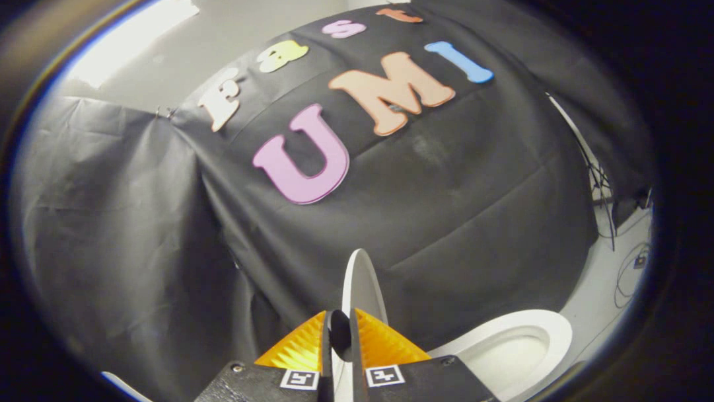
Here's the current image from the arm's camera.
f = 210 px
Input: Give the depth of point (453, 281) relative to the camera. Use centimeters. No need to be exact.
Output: 46 cm or so.
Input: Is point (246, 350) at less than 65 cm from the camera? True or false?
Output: True
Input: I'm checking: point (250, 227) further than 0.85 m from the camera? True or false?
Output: False
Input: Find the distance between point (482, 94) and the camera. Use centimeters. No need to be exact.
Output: Its depth is about 47 cm.
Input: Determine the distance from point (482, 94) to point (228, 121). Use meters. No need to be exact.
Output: It comes to 0.82 m.
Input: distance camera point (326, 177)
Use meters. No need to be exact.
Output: Maybe 0.53 m.
